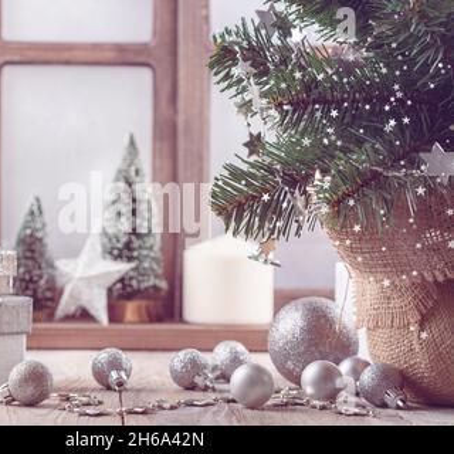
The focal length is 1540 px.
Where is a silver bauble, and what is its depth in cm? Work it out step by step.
Position in the image: (309, 336)
Opposite edges: (268, 351), (351, 324)
Apparent size = sqrt((351 - 268)^2 + (351 - 324)^2) = 87 px
True size: about 5.9 cm
Depth = focal length * true size / apparent size = 1540 * 5.9 / 87 = 104.4 cm
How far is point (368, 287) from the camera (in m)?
0.98
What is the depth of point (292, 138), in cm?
97.0
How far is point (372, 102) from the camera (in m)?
0.96
